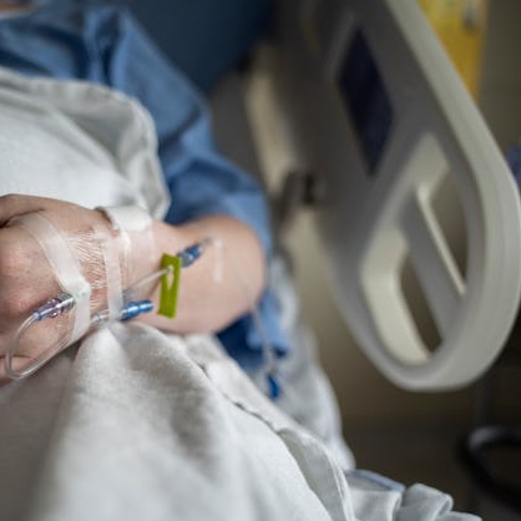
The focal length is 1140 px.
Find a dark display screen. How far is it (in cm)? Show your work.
Position in the image: (365, 100)
Opposite edges: (355, 33), (375, 171)
Span in pixels = √((375 - 355)² + (171 - 33)²) = 139 px
Physical span ≈ 10.1 cm
Depth = focal length × physical span / span in pixels = 1140 × 10.1 / 139 = 82.8 cm
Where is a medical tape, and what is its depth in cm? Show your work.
Position in the image: (60, 266)
Opposite edges: (34, 212), (87, 329)
Span in pixels = √((87 - 34)² + (329 - 212)²) = 128 px
Physical span ≈ 6.5 cm
Depth = focal length × physical span / span in pixels = 1140 × 6.5 / 128 = 57.9 cm
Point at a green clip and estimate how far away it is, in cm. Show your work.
Position in the image: (170, 286)
Opposite edges: (167, 317), (172, 256)
Span in pixels = √((172 - 167)² + (317 - 256)²) = 61 px
Physical span ≈ 3.5 cm
Depth = focal length × physical span / span in pixels = 1140 × 3.5 / 61 = 65.4 cm
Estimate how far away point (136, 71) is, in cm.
85.5
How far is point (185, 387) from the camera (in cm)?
54.4
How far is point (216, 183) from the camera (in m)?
0.831
